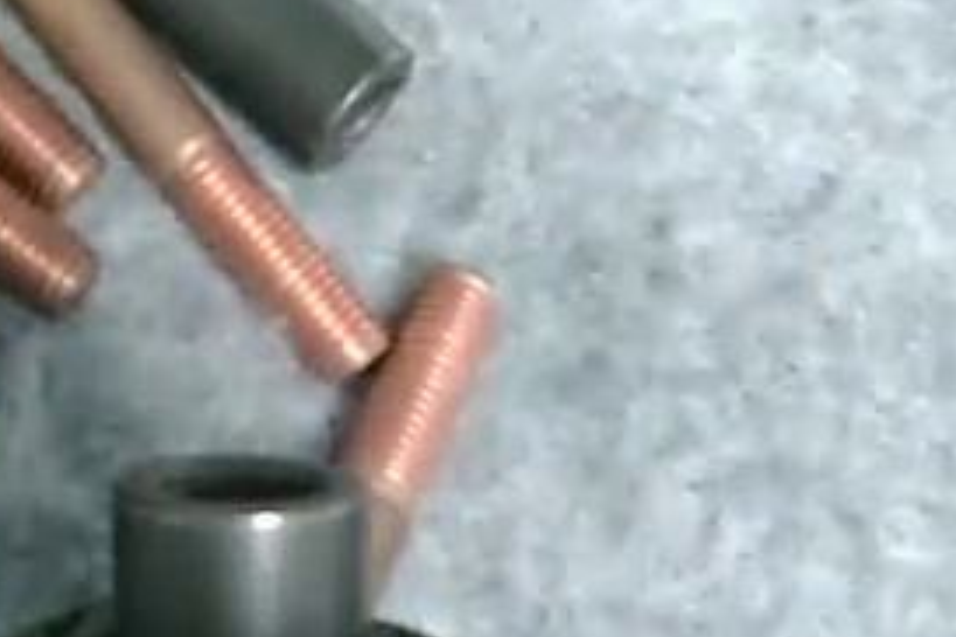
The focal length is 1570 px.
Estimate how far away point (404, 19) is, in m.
0.185
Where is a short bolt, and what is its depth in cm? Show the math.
Pixel: (407, 407)
Edge pixels: (352, 403), (445, 444)
Size in pixels = sqrt((445 - 352)**2 + (444 - 403)**2) = 102 px
Real size ~ 1.0 cm
Distance = focal length * real size / size in pixels = 1570 * 1.0 / 102 = 15.4 cm
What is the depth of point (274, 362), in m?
0.166
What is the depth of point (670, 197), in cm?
18.4
